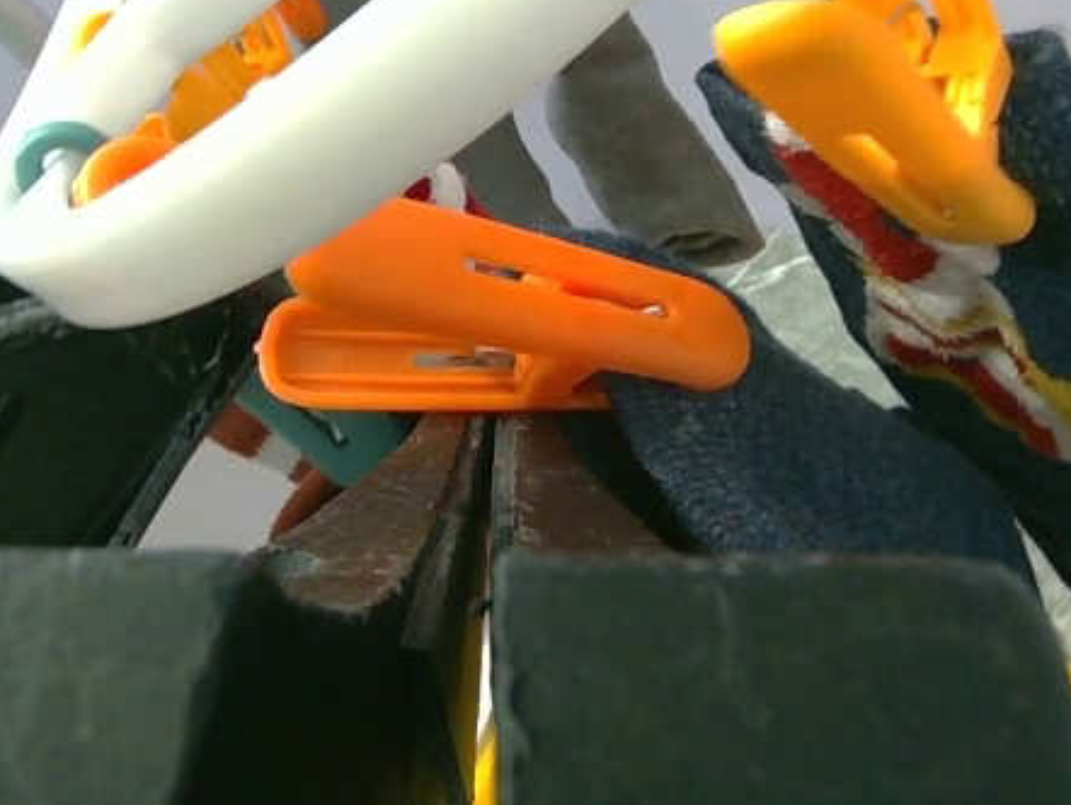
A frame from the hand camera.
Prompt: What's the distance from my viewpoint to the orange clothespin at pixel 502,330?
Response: about 0.103 meters

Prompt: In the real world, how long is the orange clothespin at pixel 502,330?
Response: about 0.056 meters

